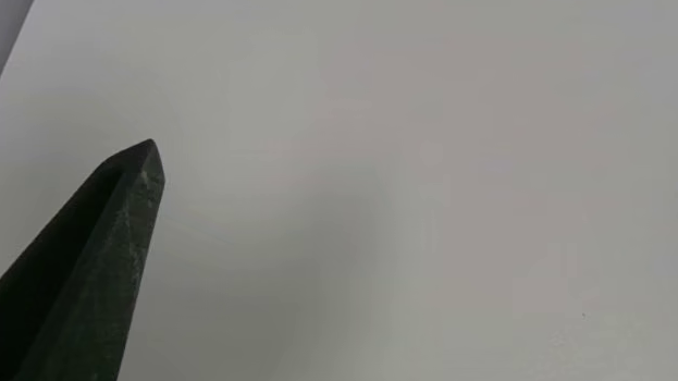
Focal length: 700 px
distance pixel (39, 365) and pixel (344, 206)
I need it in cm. 20.8 centimetres
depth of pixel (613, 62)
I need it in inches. 11.5 inches
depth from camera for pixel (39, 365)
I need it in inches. 3.0 inches
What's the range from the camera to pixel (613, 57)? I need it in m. 0.294 metres
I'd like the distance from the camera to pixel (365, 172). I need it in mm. 286 millimetres
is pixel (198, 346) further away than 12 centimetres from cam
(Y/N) Y
